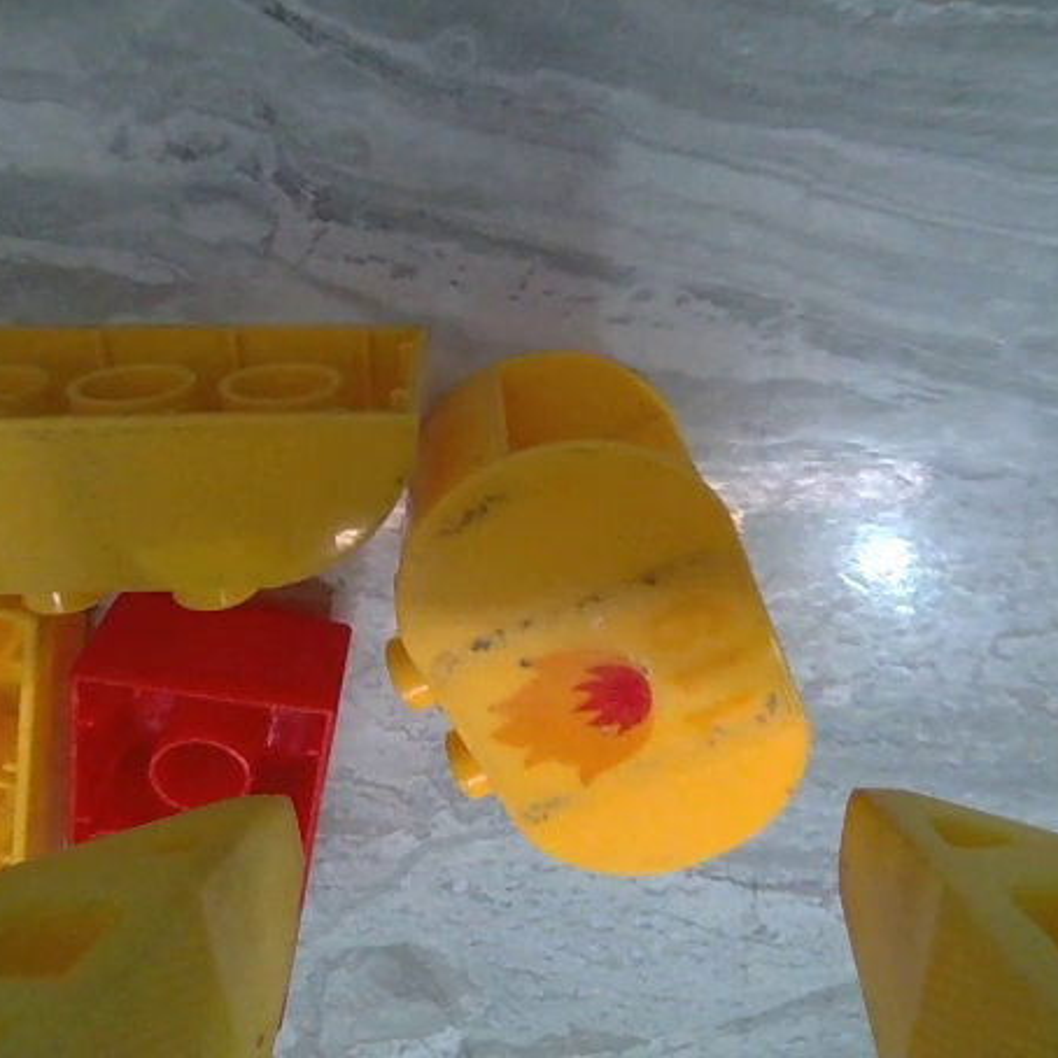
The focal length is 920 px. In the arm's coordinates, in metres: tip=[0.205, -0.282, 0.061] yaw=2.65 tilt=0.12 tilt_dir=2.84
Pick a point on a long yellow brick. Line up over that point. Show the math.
Long yellow brick: pixel (103, 439)
Spot straight below the gripper: (551, 744)
Offset right in the image ≈ -0.041 m
Offset up in the image ≈ 0.040 m
Image right, in the arm's axes = (cos(yaw), sin(yaw)) = (cos(2.65), sin(2.65)) = (-0.882, 0.472)
Image up, in the arm's axes = (-sin(yaw), cos(yaw)) = (-0.472, -0.882)
Move = offset right × image right + offset up × image up = -0.041 × (-0.882, 0.472) + 0.040 × (-0.472, -0.882) = (0.017, -0.055) m
Goal = tip + move = (0.205, -0.282) + (0.017, -0.055) = (0.222, -0.337) m
Distance to move = √(0.017² + (-0.055)²) = 0.058 m
Lined up already (within 0.02 m)? 0.058 ≥ 0.02, so no
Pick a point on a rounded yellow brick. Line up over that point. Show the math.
Rounded yellow brick: pixel (590, 642)
Spot straight below the gripper: (551, 744)
Offset right in the image ≈ 0.005 m
Offset up in the image ≈ 0.014 m
Image right, in the arm's axes = (cos(yaw), sin(yaw)) = (cos(2.65), sin(2.65)) = (-0.882, 0.472)
Image up, in the arm's axes = (-sin(yaw), cos(yaw)) = (-0.472, -0.882)
Move = offset right × image right + offset up × image up = 0.005 × (-0.882, 0.472) + 0.014 × (-0.472, -0.882) = (-0.011, -0.010) m
Goal = tip + move = (0.205, -0.282) + (-0.011, -0.010) = (0.194, -0.292) m
Distance to move = √((-0.011)² + (-0.010)²) = 0.015 m
Lined up already (within 0.02 m)? 0.015 < 0.02, so yes
